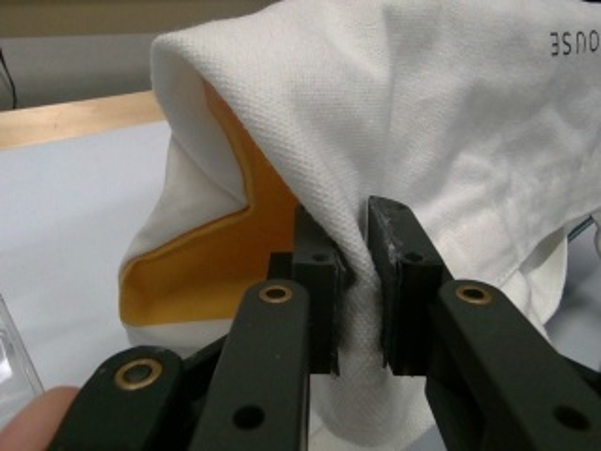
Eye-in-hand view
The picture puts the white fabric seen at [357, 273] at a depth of 9.1 cm.
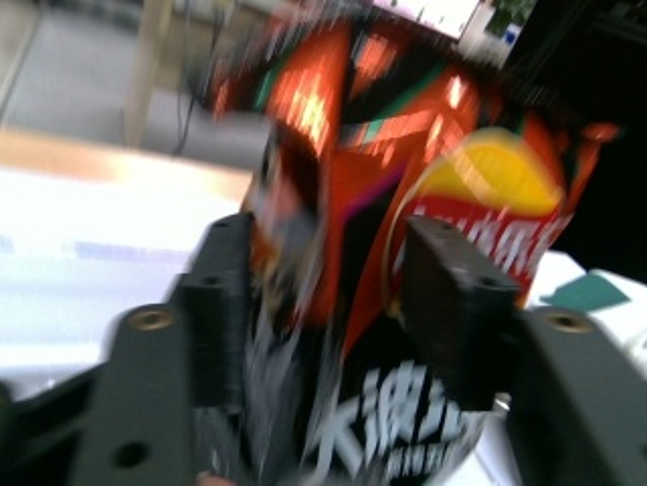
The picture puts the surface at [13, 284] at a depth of 23.4 cm.
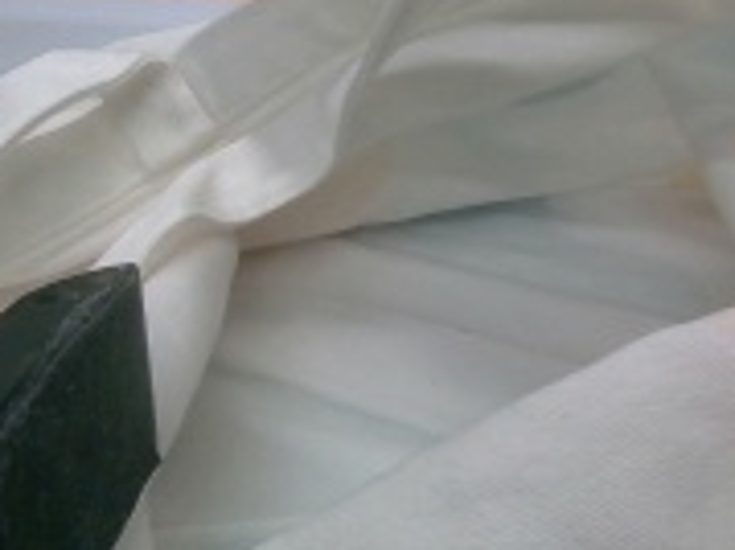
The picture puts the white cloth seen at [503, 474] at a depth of 13.8 cm.
